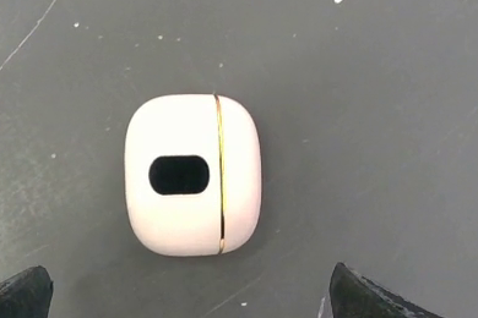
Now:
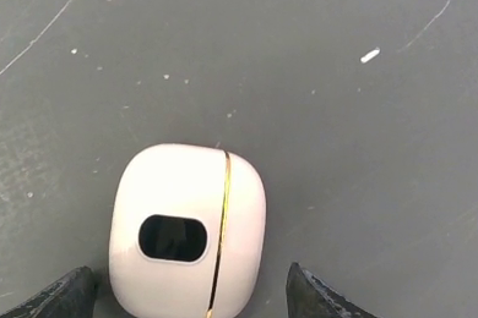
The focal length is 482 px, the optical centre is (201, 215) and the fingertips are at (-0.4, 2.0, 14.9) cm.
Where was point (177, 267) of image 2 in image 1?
[187, 200]
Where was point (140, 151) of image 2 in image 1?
[141, 104]
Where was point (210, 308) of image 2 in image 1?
[222, 237]
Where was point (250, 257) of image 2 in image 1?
[251, 183]
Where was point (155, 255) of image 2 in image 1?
[165, 191]
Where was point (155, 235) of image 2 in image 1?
[163, 174]
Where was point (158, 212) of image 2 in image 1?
[163, 154]
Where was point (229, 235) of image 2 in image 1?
[228, 166]
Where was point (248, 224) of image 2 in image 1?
[243, 154]
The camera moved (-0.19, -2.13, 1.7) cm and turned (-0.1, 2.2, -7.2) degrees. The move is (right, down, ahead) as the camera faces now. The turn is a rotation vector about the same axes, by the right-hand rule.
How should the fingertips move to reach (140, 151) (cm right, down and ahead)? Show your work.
Match in image 1: (141, 104)
Lens distortion: small
With the camera's turn undone = (141, 104) rotated by (0.1, -2.2, 7.2) degrees = (137, 95)
Shift in y = 95 - 151 = -56 px
Pixels from centre = 95 - 215 = -120 px
Depth = (focal length * move down - pixels from centre * move ahead) / shift = (482 * (-2.13) - (-120) * 1.7) / (-56) = (-1026.66 - (-204)) / (-56) = -822.66 / (-56) = 14.7 cm
Right of the camera = (x - centre x) * depth / focal length = (140 - 201) * 14.7 / 482 = -1.9 cm
Down from the camera = (y - centre y) * depth / focal length = (151 - 215) * 14.7 / 482 = -2.0 cm
Offset = (right, down, depth) - fingertips = (-1.9, -2.0, 14.7) - (-0.4, 2.0, 14.9) = (-1.5, -4.0, -0.2) cm
Would closing now pinch that exact spot? no
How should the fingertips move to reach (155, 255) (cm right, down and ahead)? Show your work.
Match in image 1: (165, 191)
Lens distortion: small
With the camera's turn undone = (165, 191) rotated by (0.1, -2.2, 7.2) degrees = (150, 185)
Shift in y = 185 - 255 = -70 px
Pixels from centre = 185 - 215 = -30 px
Depth = (focal length * move down - pixels from centre * move ahead) / shift = (482 * (-2.13) - (-30) * 1.7) / (-70) = (-1026.66 - (-51)) / (-70) = -975.66 / (-70) = 13.9 cm
Right of the camera = (x - centre x) * depth / focal length = (155 - 201) * 13.9 / 482 = -1.3 cm
Down from the camera = (y - centre y) * depth / focal length = (255 - 215) * 13.9 / 482 = 1.2 cm
Offset = (right, down, depth) - fingertips = (-1.3, 1.2, 13.9) - (-0.4, 2.0, 14.9) = (-0.9, -0.8, -1.0) cm
Would closing now pinch that exact spot? maybe
